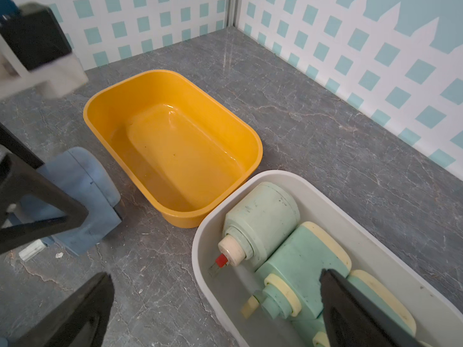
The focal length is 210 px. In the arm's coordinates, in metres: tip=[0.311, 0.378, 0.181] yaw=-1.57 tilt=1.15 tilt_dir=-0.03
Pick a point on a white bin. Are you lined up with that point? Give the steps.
White bin: pixel (270, 343)
Going straight down, the gripper lands at: (204, 326)
Error right in the image ≈ 0.068 m
Error up in the image ≈ -0.013 m
Image right, in the arm's axes = (cos(yaw), sin(yaw)) = (cos(-1.57), sin(-1.57)) = (0.001, -1.000)
Image up, in the arm's axes = (-sin(yaw), cos(yaw)) = (1.000, 0.001)
Move = error right × image right + error up × image up = 0.068 × (0.001, -1.000) + (-0.013) × (1.000, 0.001) = (-0.013, -0.068) m
Target = tip + move = (0.311, 0.378) + (-0.013, -0.068) = (0.298, 0.310) m
Distance to move = √((-0.013)² + (-0.068)²) = 0.069 m
Lined up (within 0.02 m)? 0.069 ≥ 0.02, so no
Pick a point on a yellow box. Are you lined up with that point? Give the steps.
Yellow box: pixel (188, 151)
Going straight down, the gripper lands at: (204, 326)
Error right in the image ≈ -0.035 m
Error up in the image ≈ 0.215 m
Image right, in the arm's axes = (cos(yaw), sin(yaw)) = (cos(-1.57), sin(-1.57)) = (0.001, -1.000)
Image up, in the arm's axes = (-sin(yaw), cos(yaw)) = (1.000, 0.001)
Move = error right × image right + error up × image up = -0.035 × (0.001, -1.000) + 0.215 × (1.000, 0.001) = (0.215, 0.035) m
Target = tip + move = (0.311, 0.378) + (0.215, 0.035) = (0.526, 0.413) m
Distance to move = √(0.215² + 0.035²) = 0.218 m
Lined up (within 0.02 m)? 0.218 ≥ 0.02, so no
